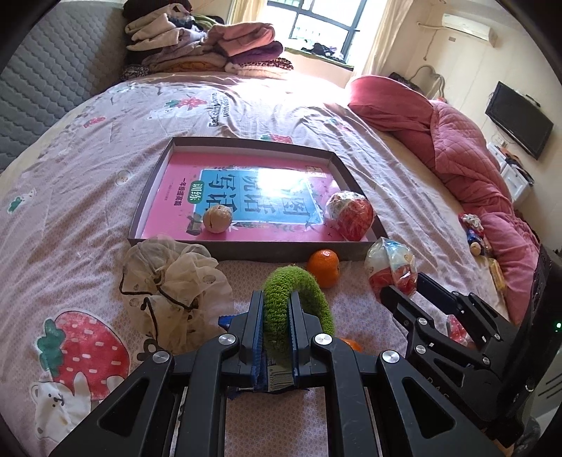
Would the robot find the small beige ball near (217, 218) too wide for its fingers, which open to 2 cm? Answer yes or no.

Yes

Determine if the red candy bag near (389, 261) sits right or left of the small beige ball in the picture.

Right

